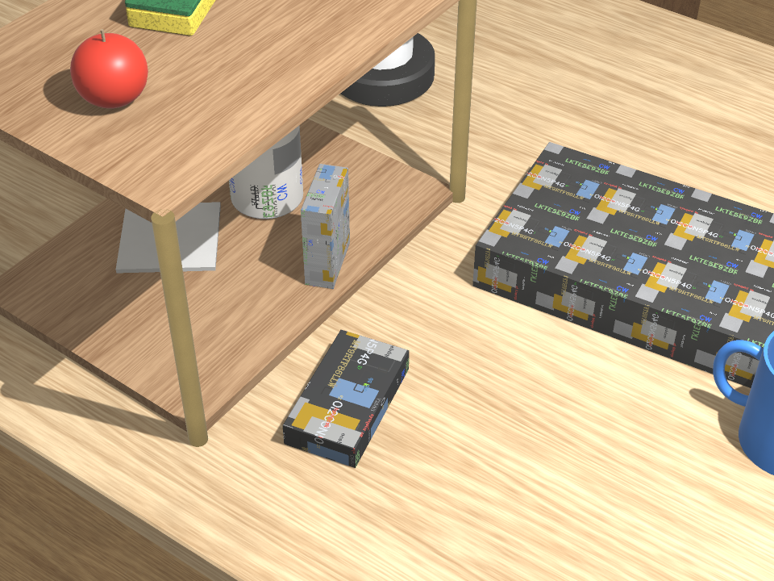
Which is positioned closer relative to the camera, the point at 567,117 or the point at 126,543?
the point at 567,117

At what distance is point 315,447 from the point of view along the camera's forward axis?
1088 mm

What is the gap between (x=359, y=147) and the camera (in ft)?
4.51

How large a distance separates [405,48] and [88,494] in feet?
2.05

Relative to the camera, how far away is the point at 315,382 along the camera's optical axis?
1119 millimetres

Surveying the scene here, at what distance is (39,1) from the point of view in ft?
5.24

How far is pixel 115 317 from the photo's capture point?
1.19 meters

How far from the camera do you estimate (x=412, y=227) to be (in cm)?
128.3

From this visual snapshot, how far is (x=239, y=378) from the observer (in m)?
1.14

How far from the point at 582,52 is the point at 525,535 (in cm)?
69.3

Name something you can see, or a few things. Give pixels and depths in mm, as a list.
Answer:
- mug [754, 404]: 1065 mm
- tile [190, 236]: 1266 mm

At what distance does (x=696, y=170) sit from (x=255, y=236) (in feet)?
1.55

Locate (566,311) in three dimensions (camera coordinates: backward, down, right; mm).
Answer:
(-1201, 20, 168)

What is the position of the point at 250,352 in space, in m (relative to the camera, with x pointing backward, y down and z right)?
(-1.163, 0.056, -0.124)

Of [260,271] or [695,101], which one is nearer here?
[260,271]

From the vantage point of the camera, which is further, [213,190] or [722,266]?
[722,266]

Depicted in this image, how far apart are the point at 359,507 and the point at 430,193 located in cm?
38.9

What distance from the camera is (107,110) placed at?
1017 mm
